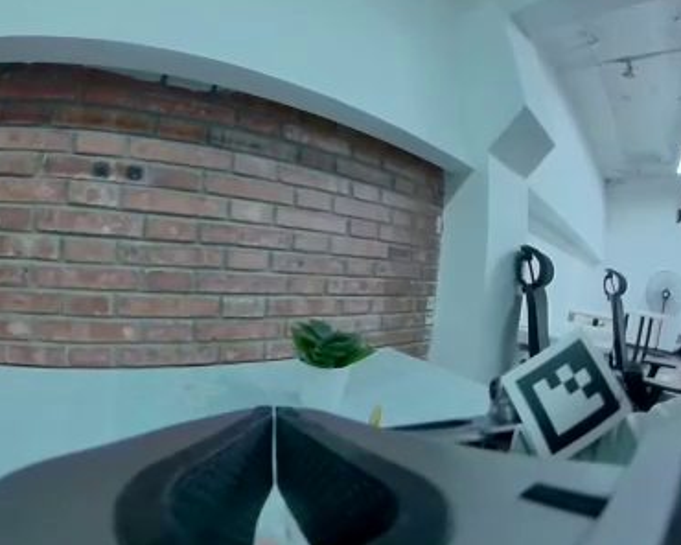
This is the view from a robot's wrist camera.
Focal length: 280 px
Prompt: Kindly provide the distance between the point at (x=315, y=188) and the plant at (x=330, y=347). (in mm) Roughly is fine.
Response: 448

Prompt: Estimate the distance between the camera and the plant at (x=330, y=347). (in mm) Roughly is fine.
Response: 493

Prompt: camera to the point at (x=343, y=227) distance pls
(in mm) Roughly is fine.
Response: 815

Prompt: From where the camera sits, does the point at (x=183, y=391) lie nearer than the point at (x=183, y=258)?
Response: yes

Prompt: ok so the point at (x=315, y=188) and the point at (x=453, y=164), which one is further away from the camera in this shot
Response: point at (x=453, y=164)

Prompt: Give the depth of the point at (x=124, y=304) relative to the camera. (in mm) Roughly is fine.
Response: 473

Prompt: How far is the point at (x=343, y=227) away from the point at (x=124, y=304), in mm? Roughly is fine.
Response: 610

